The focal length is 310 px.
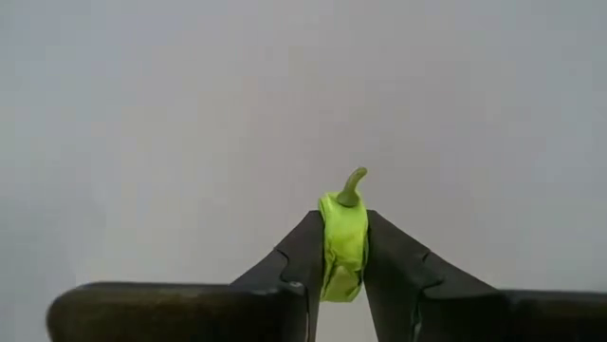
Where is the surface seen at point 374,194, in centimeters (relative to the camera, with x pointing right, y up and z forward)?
(4.3, -1.3, 19.5)

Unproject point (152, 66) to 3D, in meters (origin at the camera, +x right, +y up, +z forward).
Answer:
(-0.099, 0.068, 0.195)

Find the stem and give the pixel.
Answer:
(354,186)

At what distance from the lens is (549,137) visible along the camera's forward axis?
7.14 inches

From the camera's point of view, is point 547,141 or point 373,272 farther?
point 547,141

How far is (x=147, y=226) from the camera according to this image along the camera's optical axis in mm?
211

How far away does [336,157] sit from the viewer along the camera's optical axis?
193mm

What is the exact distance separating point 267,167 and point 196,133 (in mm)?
51

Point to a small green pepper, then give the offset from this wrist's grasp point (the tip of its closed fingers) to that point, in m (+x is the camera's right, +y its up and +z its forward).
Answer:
(343, 241), offset (0.001, 0.000, -0.022)

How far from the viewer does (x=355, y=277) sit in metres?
0.089

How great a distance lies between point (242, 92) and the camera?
7.59 inches

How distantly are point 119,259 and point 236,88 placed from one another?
14.7 centimetres

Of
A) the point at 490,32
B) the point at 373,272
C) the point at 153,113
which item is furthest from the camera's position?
the point at 153,113

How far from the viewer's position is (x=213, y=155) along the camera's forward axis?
0.656 ft

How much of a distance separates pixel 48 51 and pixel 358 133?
8.22 inches

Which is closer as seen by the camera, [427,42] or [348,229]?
[348,229]

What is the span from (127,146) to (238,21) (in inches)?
4.32

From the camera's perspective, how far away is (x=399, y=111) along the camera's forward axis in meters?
0.186

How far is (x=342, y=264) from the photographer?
0.087 m
